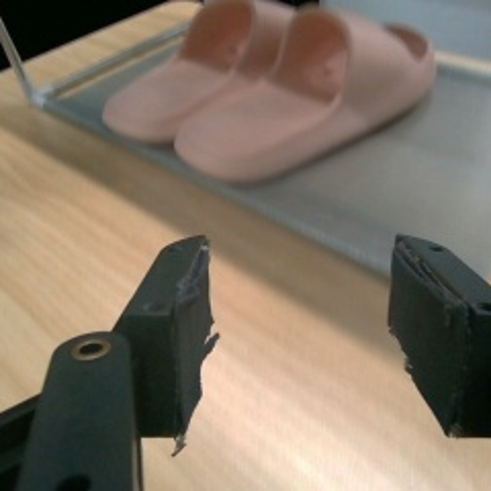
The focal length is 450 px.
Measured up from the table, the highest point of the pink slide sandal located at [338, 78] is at 7.1 cm.
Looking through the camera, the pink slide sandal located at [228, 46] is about 41.2 cm away.
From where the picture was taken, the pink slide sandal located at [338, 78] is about 39.0 cm away.
